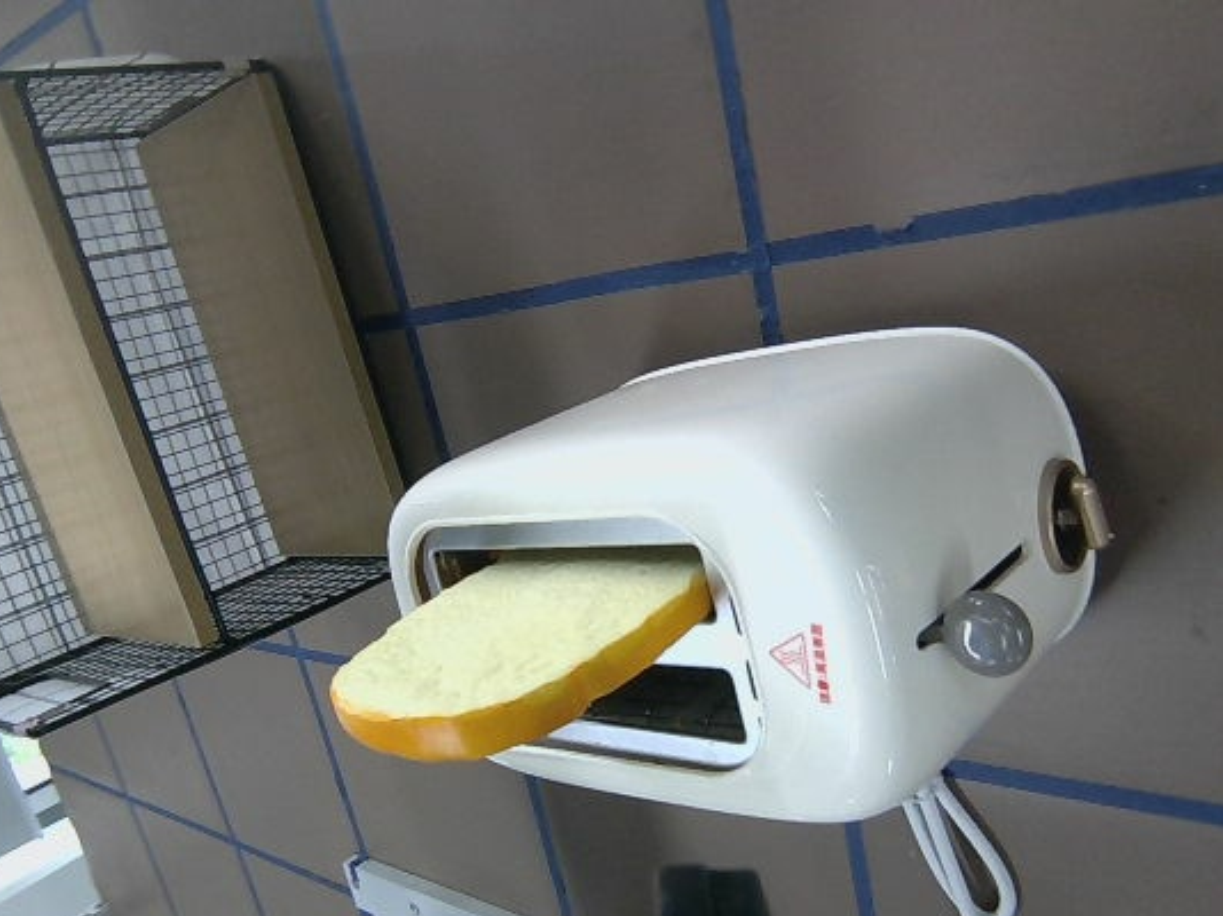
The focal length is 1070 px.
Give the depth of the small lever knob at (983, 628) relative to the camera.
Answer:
28.9 cm
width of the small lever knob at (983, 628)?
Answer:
2.3 cm
